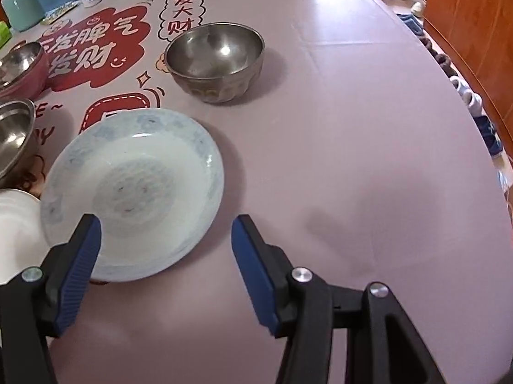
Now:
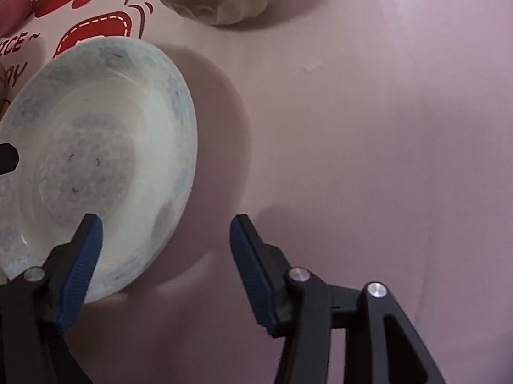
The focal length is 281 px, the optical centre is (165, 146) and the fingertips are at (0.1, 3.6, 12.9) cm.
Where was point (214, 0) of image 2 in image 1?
[218, 86]
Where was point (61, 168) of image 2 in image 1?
[113, 197]
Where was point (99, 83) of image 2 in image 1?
[136, 140]
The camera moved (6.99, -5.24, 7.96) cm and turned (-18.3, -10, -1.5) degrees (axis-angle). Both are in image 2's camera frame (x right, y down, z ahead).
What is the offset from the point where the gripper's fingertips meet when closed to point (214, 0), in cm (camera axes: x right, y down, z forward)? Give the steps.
Match in image 1: (218, 86)
Lens distortion: significant, but it mostly cancels in the depth
Without the rotation = (218, 86) rotated by (18.3, 10, 1.5) degrees = (286, -23)
Parallax in x = 286 - 214 = 72 px
Pixels from centre = 286 - 165 = 121 px
Depth = (focal length * move right - pixels from centre * move ahead) / parallax = (281 * 6.99 - 121 * 7.96) / 72 = (1964.19 - 963.16) / 72 = 1001.03 / 72 = 13.9 cm
Right of the camera ~ 2.7 cm
Down from the camera ~ -8.2 cm
Offset = (right, down, depth) - fingertips = (2.7, -8.2, 13.9) - (0.1, 3.6, 12.9) = (2.6, -11.8, 1.0) cm
Would the fingertips close on that exact spot? no
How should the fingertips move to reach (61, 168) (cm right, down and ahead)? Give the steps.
Match in image 1: (113, 197)
Lens distortion: small
Without the rotation = (113, 197) rotated by (18.3, 10, 1.5) degrees = (163, 105)
Parallax in x = 163 - 61 = 102 px
Pixels from centre = 163 - 165 = -2 px
Depth = (focal length * move right - pixels from centre * move ahead) / parallax = (281 * 6.99 - (-2) * 7.96) / 102 = (1964.19 - (-15.92)) / 102 = 1980.11 / 102 = 19.4 cm
Right of the camera ~ -7.6 cm
Down from the camera ~ 1.6 cm
Offset = (right, down, depth) - fingertips = (-7.6, 1.6, 19.4) - (0.1, 3.6, 12.9) = (-7.7, -2.0, 6.5) cm
Would the fingertips close on that exact spot? no
